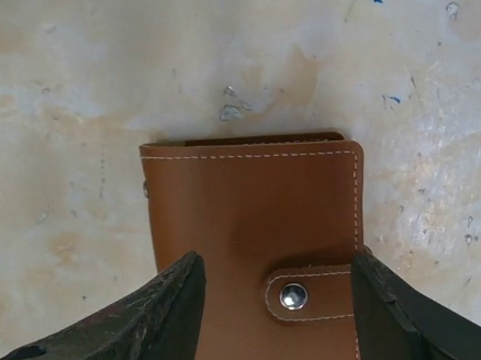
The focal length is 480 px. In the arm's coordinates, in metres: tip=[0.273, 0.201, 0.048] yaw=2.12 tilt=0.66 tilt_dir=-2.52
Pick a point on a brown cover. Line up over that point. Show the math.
Brown cover: at (255, 197)
Spot straight below the gripper: (282, 249)
Offset right in the picture ~ -0.009 m
Offset up in the picture ~ 0.018 m
Picture right, in the arm's axes = (cos(yaw), sin(yaw)) = (cos(2.12), sin(2.12)) = (-0.522, 0.853)
Picture up, in the arm's axes = (-sin(yaw), cos(yaw)) = (-0.853, -0.522)
Move = offset right * picture right + offset up * picture up = -0.009 * (-0.522, 0.853) + 0.018 * (-0.853, -0.522) = (-0.011, -0.017) m
Goal = tip + move = (0.273, 0.201) + (-0.011, -0.017) = (0.262, 0.184) m
Distance to move = sqrt((-0.011)**2 + (-0.017)**2) = 0.02025 m
Already lined up (within 0.02 m)? 0.02025 >= 0.02, so no
